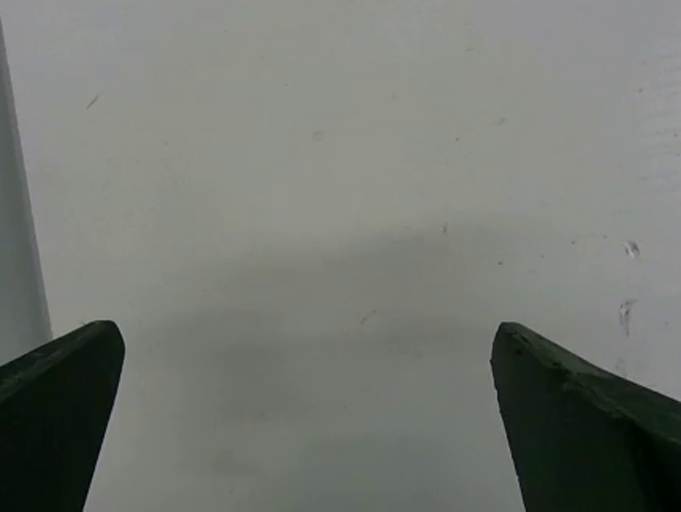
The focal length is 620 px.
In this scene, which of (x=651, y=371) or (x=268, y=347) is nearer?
(x=651, y=371)

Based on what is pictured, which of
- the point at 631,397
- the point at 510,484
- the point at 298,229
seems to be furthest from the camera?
the point at 298,229

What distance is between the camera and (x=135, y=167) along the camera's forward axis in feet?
0.860

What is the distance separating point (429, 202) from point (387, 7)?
2.70 inches

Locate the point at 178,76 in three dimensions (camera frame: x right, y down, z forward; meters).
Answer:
(-0.066, -0.073, 0.249)

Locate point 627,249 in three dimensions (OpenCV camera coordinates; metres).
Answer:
(0.088, -0.002, 0.192)

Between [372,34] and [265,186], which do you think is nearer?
[372,34]

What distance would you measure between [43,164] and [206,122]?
0.303 ft

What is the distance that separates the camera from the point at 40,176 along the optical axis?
0.933ft

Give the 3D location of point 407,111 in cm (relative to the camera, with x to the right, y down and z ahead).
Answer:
(2.3, -5.0, 21.5)

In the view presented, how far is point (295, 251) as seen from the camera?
0.237 m

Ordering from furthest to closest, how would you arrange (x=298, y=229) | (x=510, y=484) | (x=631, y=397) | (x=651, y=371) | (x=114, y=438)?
(x=114, y=438) > (x=298, y=229) > (x=510, y=484) > (x=651, y=371) > (x=631, y=397)

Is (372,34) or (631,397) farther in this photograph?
(372,34)

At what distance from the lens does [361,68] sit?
219 millimetres

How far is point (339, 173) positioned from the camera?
22.7 centimetres

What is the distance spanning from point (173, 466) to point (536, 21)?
0.228 m

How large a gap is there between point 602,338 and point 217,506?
17.2 centimetres

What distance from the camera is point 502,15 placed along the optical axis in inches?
7.85

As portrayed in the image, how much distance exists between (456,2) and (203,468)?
20.9cm

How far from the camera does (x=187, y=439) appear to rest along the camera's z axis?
0.872 ft

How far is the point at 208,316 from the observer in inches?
10.05

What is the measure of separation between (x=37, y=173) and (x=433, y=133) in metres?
0.189

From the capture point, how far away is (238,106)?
0.788 ft
